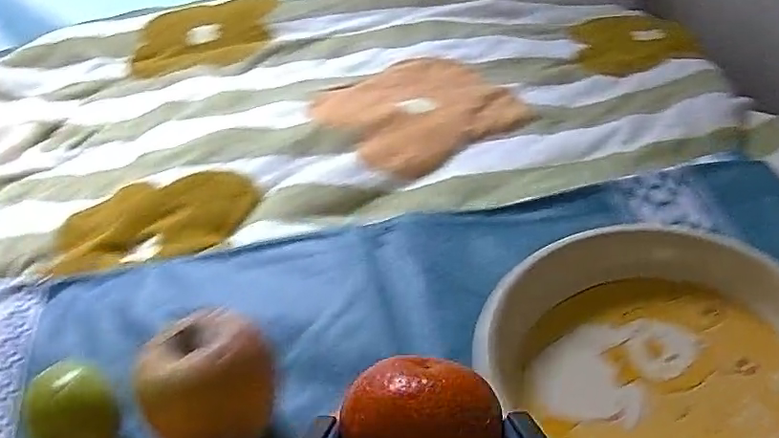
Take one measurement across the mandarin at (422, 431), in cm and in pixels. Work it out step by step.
Real size ~ 3.2 cm
Endpoints: (339, 431), (501, 431)
Size in pixels = 501 - 339 = 162 px
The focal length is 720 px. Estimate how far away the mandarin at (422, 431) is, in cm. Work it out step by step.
Distance from the camera = focal length * real size / size in pixels = 720 * 3.2 / 162 = 14.2 cm
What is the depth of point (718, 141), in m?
0.851
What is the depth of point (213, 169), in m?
0.863
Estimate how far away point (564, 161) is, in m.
0.869
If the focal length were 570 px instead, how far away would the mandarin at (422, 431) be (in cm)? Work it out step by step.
Distance from the camera = focal length * real size / size in pixels = 570 * 3.2 / 162 = 11.3 cm
